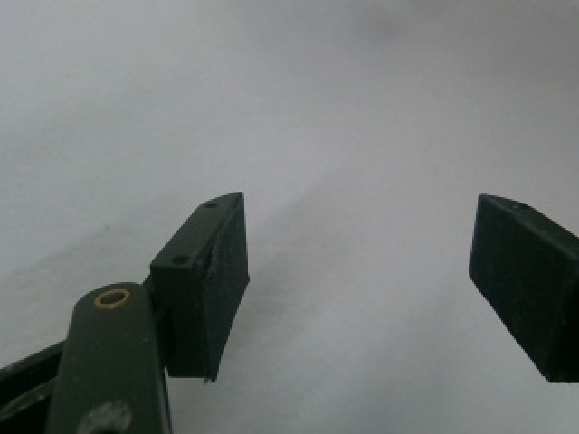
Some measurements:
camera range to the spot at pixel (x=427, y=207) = 17.5 cm
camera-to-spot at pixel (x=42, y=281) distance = 12.5 cm
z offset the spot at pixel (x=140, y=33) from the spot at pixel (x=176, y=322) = 10.4 cm
